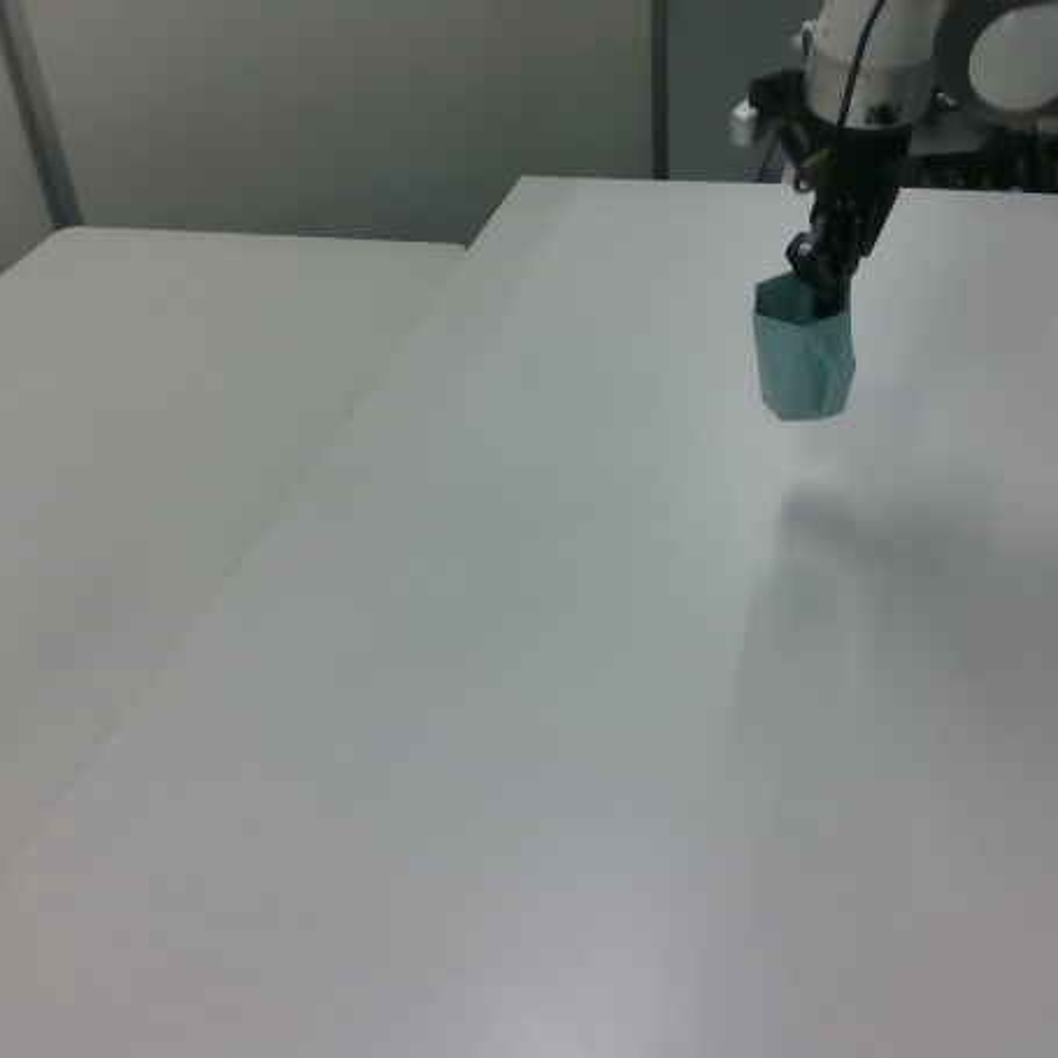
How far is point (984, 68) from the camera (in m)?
0.878
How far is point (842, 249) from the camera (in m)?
1.116
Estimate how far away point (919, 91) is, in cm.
100.6
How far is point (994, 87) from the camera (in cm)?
88.3
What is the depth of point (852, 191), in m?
1.061
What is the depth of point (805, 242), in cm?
108.7
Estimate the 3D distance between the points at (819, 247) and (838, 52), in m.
0.149
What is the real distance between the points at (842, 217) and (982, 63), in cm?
21.8
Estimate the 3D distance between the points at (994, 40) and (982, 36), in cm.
0.8
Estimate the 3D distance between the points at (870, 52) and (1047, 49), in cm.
14.4
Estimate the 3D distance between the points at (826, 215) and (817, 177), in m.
0.030
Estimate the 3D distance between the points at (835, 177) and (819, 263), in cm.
6.8
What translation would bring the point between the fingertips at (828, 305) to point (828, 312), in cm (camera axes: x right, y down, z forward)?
-0.3, 0.7, -0.9
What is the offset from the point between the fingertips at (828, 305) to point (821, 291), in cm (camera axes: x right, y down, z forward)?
-1.3, -0.7, -2.6
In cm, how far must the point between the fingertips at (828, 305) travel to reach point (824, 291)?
3.1
